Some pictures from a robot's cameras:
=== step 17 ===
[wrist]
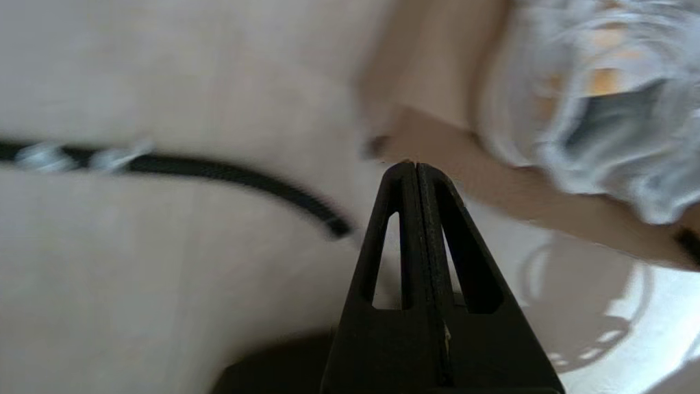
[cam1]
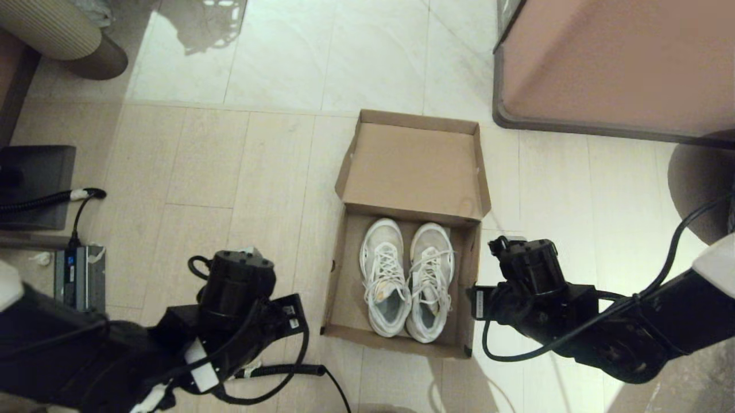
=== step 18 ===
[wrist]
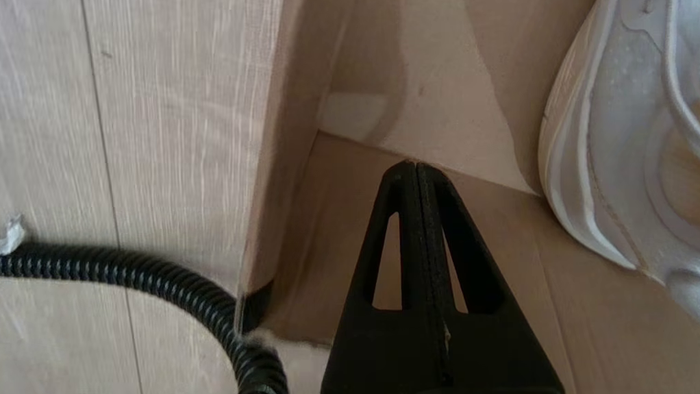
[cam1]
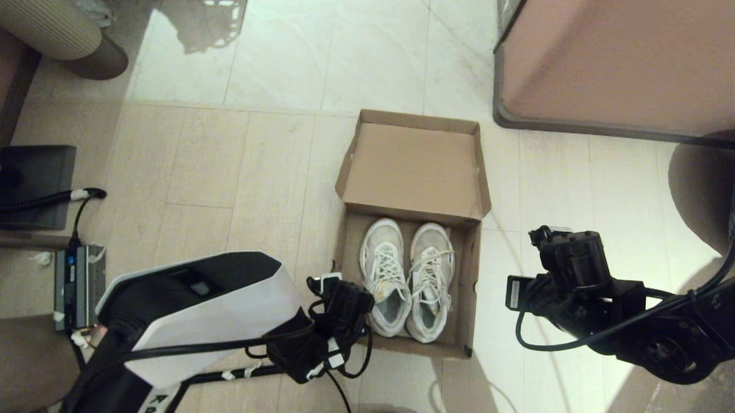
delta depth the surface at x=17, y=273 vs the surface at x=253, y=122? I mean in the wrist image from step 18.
5.1 cm
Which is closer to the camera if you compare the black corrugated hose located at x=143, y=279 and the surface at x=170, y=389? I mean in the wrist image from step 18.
the black corrugated hose located at x=143, y=279
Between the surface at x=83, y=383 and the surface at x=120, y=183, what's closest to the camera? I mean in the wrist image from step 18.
the surface at x=120, y=183
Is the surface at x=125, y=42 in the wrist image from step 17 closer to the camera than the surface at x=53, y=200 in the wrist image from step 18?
no
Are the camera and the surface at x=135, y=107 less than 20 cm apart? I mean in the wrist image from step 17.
no
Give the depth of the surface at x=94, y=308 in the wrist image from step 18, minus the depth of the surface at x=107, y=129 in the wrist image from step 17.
-7.5 cm
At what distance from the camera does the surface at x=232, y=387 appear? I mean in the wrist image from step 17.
55.5 cm
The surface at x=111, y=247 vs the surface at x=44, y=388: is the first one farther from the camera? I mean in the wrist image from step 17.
no
